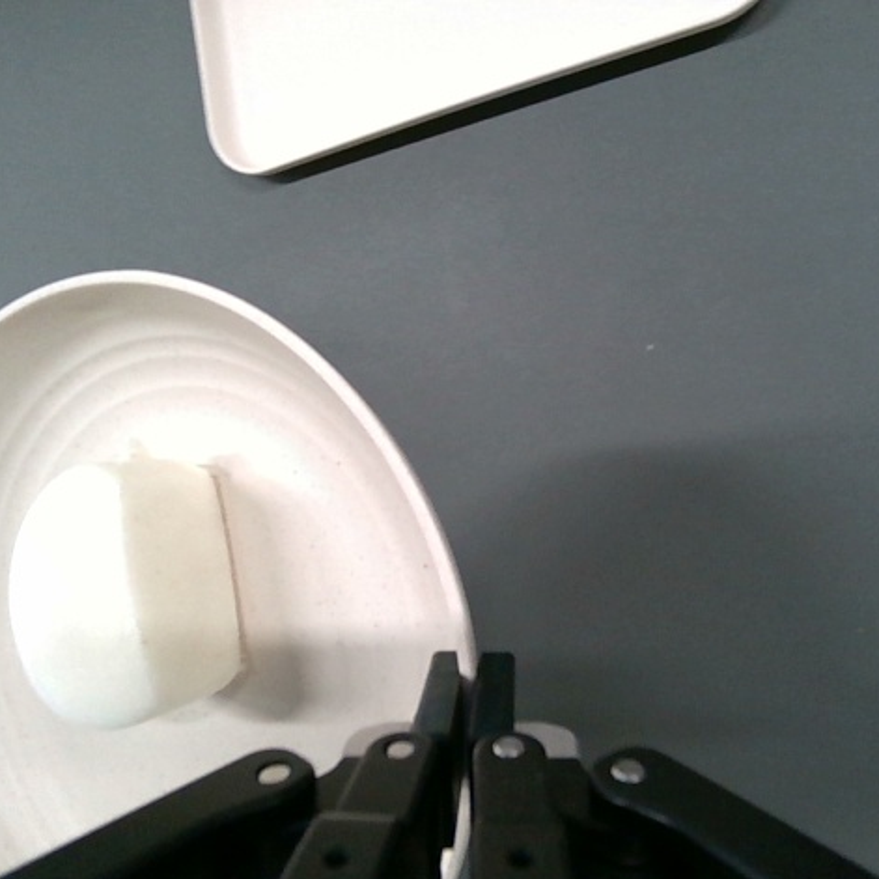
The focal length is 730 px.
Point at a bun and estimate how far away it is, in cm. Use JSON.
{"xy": [125, 594], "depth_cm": 16.1}
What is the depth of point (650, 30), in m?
0.31
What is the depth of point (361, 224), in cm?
37.1
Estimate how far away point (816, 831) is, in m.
0.31
